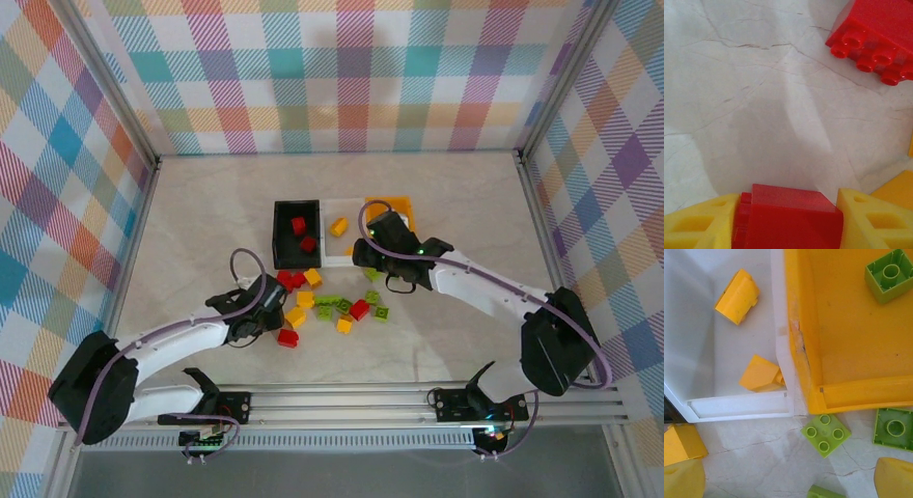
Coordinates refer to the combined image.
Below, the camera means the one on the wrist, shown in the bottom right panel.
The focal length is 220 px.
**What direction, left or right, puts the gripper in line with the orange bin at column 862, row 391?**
Right

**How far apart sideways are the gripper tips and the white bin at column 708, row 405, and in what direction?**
Left: 7.2 cm

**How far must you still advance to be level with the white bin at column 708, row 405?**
10.6 cm

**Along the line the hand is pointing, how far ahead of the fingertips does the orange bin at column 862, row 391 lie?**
7.8 cm

